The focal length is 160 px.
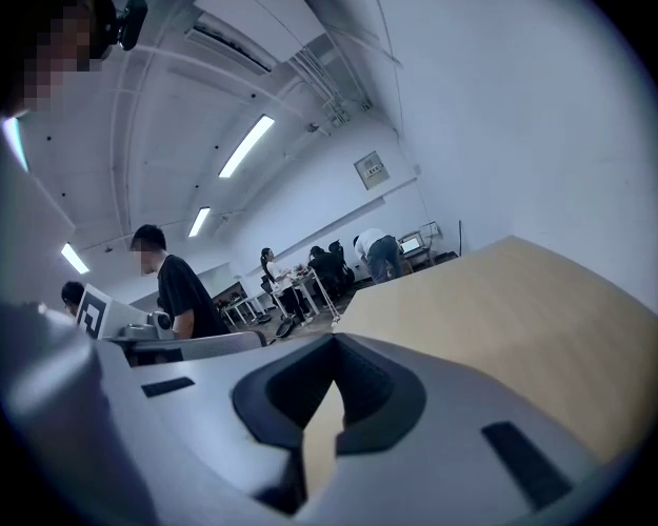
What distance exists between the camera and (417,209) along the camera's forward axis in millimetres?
2422

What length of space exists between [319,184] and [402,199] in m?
1.611

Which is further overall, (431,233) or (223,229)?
(223,229)

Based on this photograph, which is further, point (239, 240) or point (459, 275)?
point (239, 240)

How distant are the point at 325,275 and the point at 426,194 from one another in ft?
7.209

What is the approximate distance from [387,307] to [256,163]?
11.262ft

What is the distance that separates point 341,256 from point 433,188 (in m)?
1.796

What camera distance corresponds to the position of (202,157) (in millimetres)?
1925

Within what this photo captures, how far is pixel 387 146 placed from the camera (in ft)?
7.376

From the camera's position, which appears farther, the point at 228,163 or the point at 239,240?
the point at 239,240

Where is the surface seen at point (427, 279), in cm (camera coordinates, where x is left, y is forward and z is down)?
(-50.1, 72.7, 8.4)

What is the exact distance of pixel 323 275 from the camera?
9.101ft

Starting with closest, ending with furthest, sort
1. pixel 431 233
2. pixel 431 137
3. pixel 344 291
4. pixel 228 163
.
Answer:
1. pixel 431 137
2. pixel 228 163
3. pixel 431 233
4. pixel 344 291

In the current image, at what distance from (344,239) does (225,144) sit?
274.3 centimetres

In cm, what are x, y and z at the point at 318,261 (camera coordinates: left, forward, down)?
(17.8, 267.2, -2.6)

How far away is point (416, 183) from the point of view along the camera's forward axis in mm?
2285

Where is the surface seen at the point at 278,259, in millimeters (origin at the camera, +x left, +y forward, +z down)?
(1348, 4138, -96)

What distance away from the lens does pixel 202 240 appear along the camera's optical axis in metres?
4.256

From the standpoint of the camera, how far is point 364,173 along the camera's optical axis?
8.444ft

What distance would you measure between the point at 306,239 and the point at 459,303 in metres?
3.316

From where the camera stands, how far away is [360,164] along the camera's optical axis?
254.9cm

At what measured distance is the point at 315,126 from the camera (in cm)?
198.4

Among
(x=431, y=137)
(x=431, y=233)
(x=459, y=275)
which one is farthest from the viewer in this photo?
(x=431, y=233)
